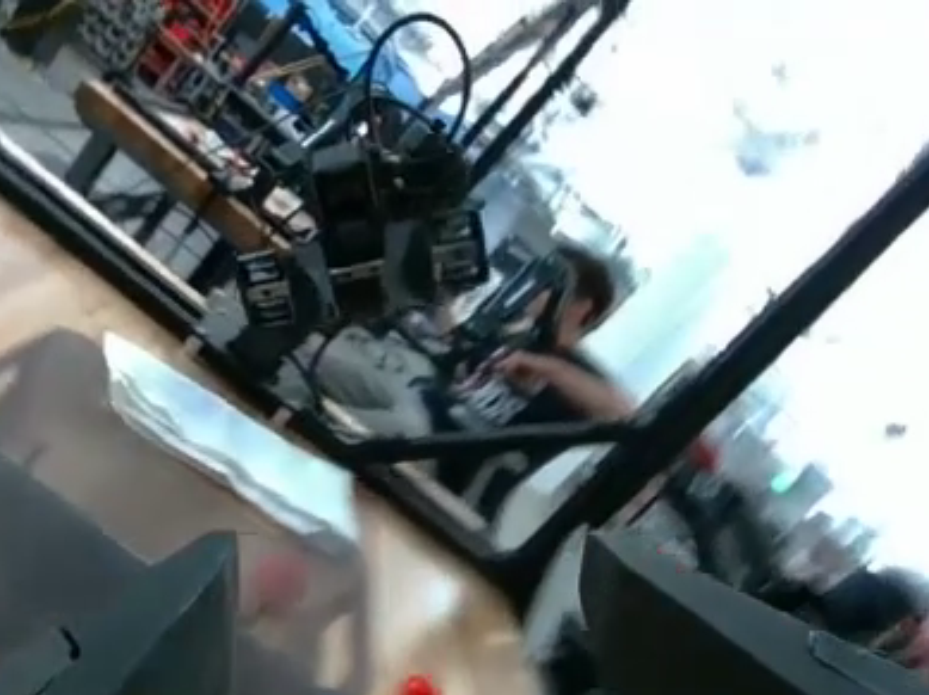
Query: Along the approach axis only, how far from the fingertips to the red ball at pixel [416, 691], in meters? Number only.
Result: 0.314
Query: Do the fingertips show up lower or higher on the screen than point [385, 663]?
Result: higher
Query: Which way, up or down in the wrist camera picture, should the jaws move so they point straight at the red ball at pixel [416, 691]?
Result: down
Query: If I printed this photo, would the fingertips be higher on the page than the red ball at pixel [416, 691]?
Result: yes
